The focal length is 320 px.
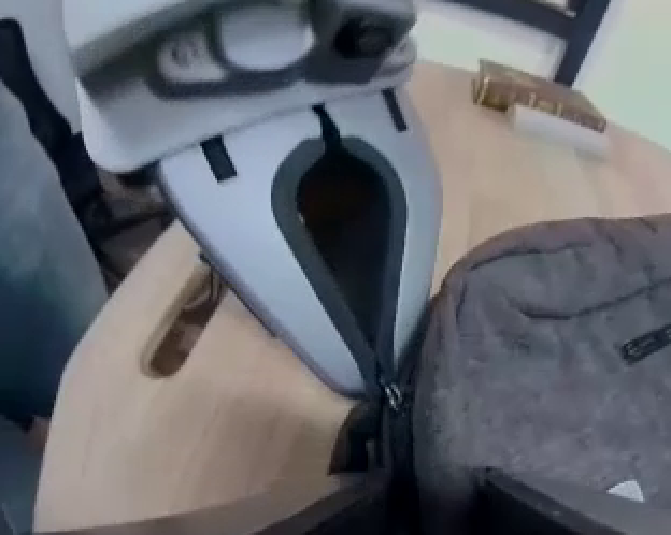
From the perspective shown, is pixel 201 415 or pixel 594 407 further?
pixel 201 415

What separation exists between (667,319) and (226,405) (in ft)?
0.83

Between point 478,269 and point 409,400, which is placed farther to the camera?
point 478,269

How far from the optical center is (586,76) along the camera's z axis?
34.78 inches

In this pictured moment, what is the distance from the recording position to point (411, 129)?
11.7 cm

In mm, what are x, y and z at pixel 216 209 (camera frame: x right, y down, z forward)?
(-33, -16, 93)

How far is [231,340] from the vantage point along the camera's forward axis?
19.0 centimetres

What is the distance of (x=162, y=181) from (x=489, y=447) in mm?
143

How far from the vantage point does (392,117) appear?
0.11m

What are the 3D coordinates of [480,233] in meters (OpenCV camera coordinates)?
(0.119, -0.031, 0.254)

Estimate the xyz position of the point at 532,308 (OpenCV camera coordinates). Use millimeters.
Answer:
(96, 19, 140)

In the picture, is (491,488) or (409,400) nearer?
(491,488)

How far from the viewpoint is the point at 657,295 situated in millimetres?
130

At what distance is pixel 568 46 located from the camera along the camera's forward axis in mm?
828

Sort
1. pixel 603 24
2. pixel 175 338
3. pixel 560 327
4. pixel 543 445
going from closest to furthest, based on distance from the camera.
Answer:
pixel 543 445 → pixel 560 327 → pixel 175 338 → pixel 603 24

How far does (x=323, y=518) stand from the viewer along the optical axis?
2.40 inches

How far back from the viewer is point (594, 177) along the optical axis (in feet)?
1.13

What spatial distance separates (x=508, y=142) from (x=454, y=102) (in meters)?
0.13

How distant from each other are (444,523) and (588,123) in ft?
1.89

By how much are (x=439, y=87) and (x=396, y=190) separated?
1.640 feet

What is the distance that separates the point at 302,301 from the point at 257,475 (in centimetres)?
9.6

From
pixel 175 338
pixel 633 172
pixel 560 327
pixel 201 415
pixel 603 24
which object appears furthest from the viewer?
pixel 603 24

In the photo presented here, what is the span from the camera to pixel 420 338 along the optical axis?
12.2cm
